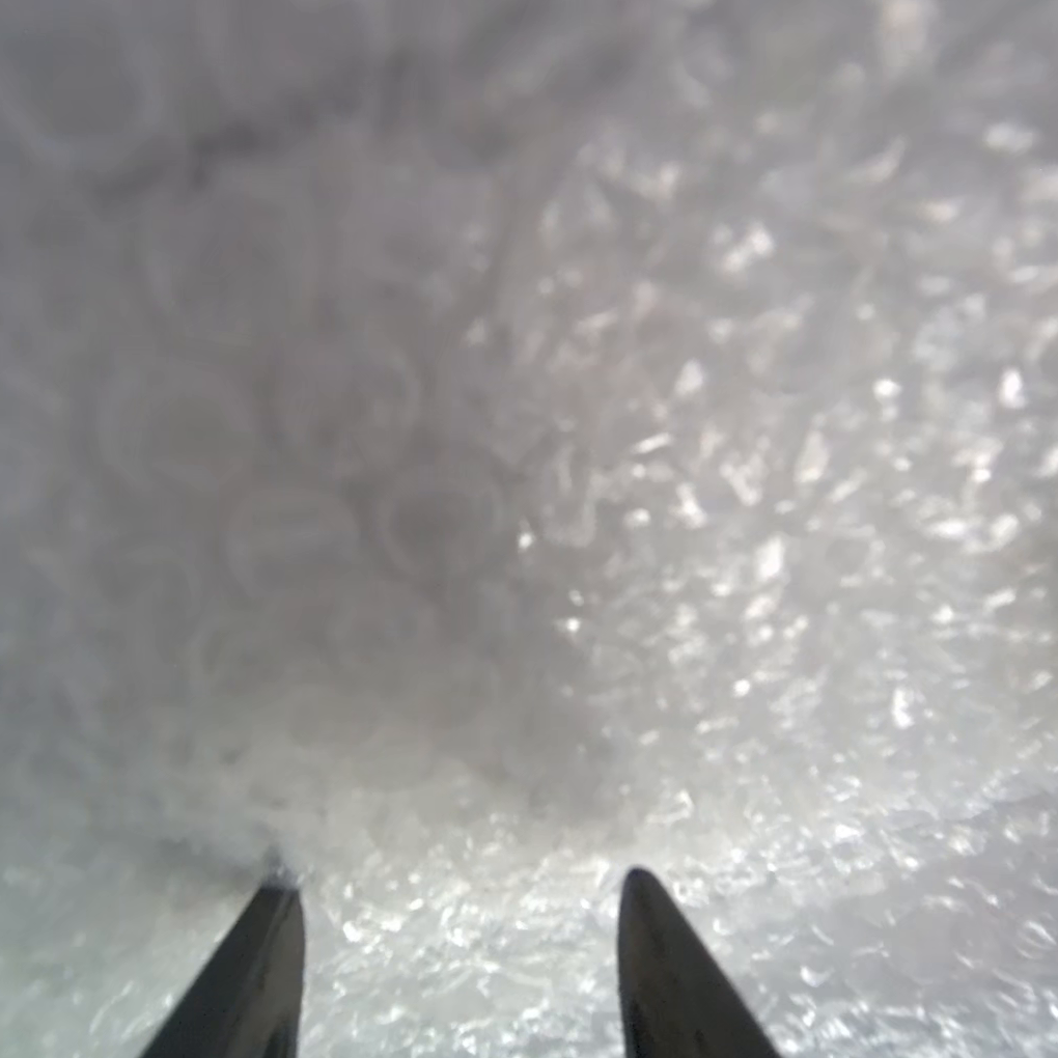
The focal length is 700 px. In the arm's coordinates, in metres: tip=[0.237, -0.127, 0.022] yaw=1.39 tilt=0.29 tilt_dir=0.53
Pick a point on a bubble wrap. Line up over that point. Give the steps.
Bubble wrap: pixel (460, 404)
Spot straight below the gripper: (469, 874)
Gap right in the image ~ -0.001 m
Gap up in the image ~ 0.073 m
Image right, in the arm's axes = (cos(yaw), sin(yaw)) = (cos(1.39), sin(1.39)) = (0.180, 0.984)
Image up, in the arm's axes = (-sin(yaw), cos(yaw)) = (-0.984, 0.180)
Move = gap right * image right + gap up * image up = -0.001 * (0.180, 0.984) + 0.073 * (-0.984, 0.180) = (-0.072, 0.012) m
Goal = tip + move = (0.237, -0.127) + (-0.072, 0.012) = (0.165, -0.115) m
Distance to move = sqrt((-0.072)**2 + 0.012**2) = 0.073 m
Lined up before moving (within 0.02 m)? 0.073 >= 0.02, so no
